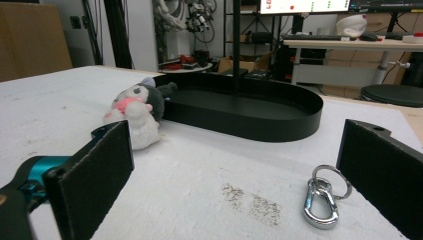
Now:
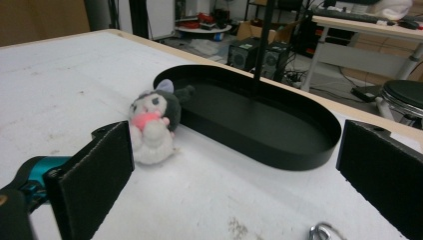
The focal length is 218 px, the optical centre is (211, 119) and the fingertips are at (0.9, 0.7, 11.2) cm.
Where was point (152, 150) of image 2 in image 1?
[135, 130]
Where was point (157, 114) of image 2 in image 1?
[138, 99]
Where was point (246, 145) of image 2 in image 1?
[233, 123]
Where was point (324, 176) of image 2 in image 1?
[315, 142]
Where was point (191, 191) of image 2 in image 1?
[179, 168]
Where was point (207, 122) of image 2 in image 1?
[191, 109]
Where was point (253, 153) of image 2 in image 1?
[241, 131]
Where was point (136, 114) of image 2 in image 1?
[118, 102]
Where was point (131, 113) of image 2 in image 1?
[113, 104]
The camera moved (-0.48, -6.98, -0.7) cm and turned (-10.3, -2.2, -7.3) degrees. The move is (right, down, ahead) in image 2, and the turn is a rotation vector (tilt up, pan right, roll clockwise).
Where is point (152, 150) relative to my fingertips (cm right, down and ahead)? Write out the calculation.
In image 1: (135, 130)
Lens distortion: small
Corrected for the turn = (135, 130) rotated by (10.3, 2.2, 7.3) degrees = (145, 82)
Parallax in y = 82 - 150 = -68 px
Pixels from centre = 82 - 119 = -37 px
Depth = (focal length · move down - pixels from centre · move ahead) / parallax = (218 · (-6.98) - (-37) · (-0.7)) / (-68) = (-1521.64 - 25.9) / (-68) = -1547.54 / (-68) = 22.8 cm
Right of the camera = (x - centre x) · depth / focal length = (152 - 211) · 22.8 / 218 = -6.2 cm
Down from the camera = (y - centre y) · depth / focal length = (150 - 119) · 22.8 / 218 = 3.2 cm
Offset = (right, down, depth) - fingertips = (-6.2, 3.2, 22.8) - (0.9, 0.7, 11.2) = (-7.1, 2.5, 11.6) cm
If I closed now, would that point be between the fingertips? no
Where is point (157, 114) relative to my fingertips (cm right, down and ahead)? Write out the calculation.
In image 1: (138, 99)
Lens distortion: small
Corrected for the turn = (138, 99) rotated by (10.3, 2.2, 7.3) degrees = (150, 50)
Parallax in y = 50 - 114 = -64 px
Pixels from centre = 50 - 119 = -69 px
Depth = (focal length · move down - pixels from centre · move ahead) / parallax = (218 · (-6.98) - (-69) · (-0.7)) / (-64) = (-1521.64 - 48.3) / (-64) = -1569.94 / (-64) = 24.5 cm
Right of the camera = (x - centre x) · depth / focal length = (157 - 211) · 24.5 / 218 = -6.1 cm
Down from the camera = (y - centre y) · depth / focal length = (114 - 119) · 24.5 / 218 = -0.6 cm
Offset = (right, down, depth) - fingertips = (-6.1, -0.6, 24.5) - (0.9, 0.7, 11.2) = (-7.0, -1.3, 13.3) cm
If I closed now, would that point be between the fingertips? no
